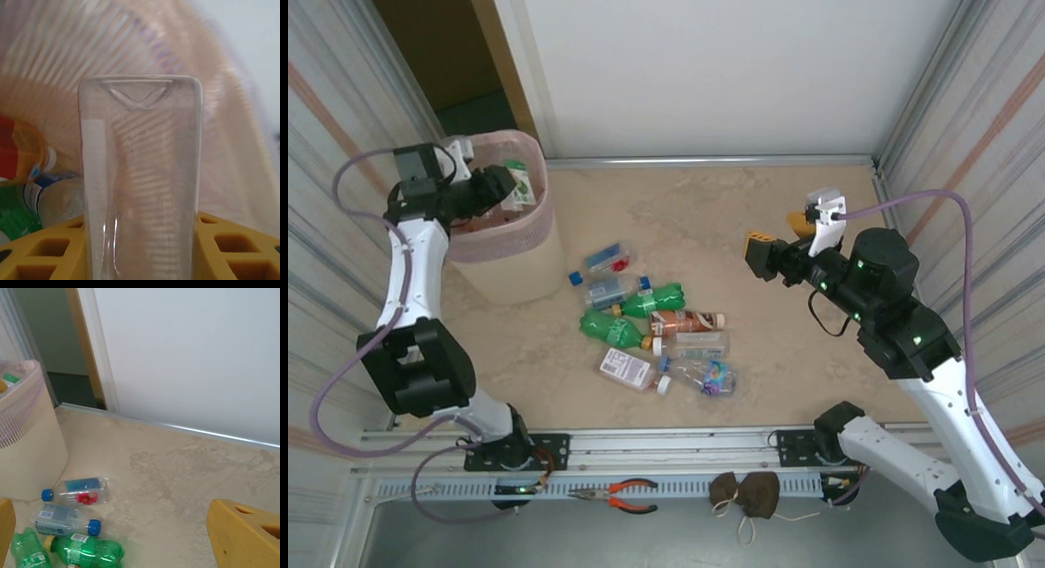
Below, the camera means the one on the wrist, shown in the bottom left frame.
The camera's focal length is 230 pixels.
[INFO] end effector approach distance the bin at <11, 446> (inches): 13.1
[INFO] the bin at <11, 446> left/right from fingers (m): left: 0.205
